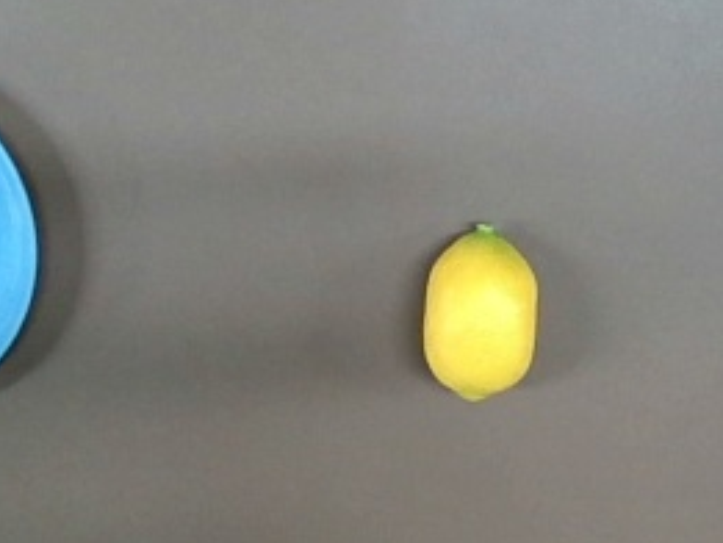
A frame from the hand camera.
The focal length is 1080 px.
Going by the picture, should the lemon located at (480, 331) be shifted right or left to make it more off-centre?
A: left B: right
B
If a hook dragged the lemon located at (480, 331) horizontally until it reached the nearer side edge of the picture, would it move left or right?
A: right B: left
A
